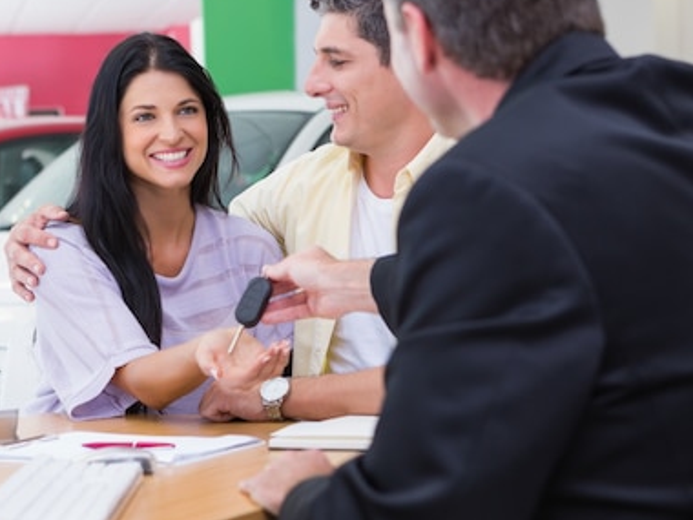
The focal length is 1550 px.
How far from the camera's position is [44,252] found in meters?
2.75

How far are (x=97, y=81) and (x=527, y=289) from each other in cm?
168

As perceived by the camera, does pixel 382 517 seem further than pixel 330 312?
No

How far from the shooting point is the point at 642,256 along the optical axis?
153 centimetres

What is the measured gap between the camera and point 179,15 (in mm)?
17129

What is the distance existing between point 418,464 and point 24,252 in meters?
1.45

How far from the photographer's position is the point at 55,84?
60.8 feet

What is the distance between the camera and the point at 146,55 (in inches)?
115

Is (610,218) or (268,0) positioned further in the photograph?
(268,0)

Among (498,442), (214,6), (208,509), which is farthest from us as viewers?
(214,6)

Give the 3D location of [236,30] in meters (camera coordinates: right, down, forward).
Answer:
(-0.77, -1.59, 10.74)

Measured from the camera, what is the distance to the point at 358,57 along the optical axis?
2.96 metres

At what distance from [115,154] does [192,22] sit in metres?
15.0

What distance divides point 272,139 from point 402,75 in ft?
12.1

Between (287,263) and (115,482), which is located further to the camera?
(287,263)

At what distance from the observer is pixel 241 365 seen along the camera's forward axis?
246 cm

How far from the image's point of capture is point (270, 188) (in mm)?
3190

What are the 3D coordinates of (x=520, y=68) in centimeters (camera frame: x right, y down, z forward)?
(18, -20, 165)

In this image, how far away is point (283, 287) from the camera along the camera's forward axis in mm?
2634

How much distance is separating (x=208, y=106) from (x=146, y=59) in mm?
171

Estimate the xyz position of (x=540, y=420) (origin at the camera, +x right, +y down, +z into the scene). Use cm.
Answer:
(18, 15, 145)

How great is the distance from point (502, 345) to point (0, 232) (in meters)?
4.71

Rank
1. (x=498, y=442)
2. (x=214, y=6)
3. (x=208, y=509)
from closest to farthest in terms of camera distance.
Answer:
(x=498, y=442) → (x=208, y=509) → (x=214, y=6)
